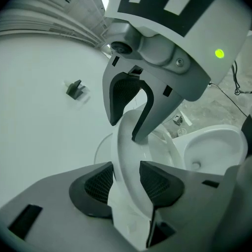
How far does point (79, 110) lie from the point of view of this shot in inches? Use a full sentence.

Seen from the camera, point (79, 110) lies at a depth of 20.9 inches.

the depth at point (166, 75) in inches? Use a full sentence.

The depth of point (166, 75) is 2.3 inches.

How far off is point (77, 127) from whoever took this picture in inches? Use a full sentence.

Point (77, 127) has a depth from the camera of 18.1 inches.

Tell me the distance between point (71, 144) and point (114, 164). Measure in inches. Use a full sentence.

The distance separating point (71, 144) and point (114, 164) is roughly 17.2 inches.

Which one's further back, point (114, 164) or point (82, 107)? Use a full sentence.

Between point (114, 164) and point (82, 107), the object deeper in the scene is point (82, 107).

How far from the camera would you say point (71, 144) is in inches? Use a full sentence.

The distance between the lens and point (71, 144) is 14.9 inches.

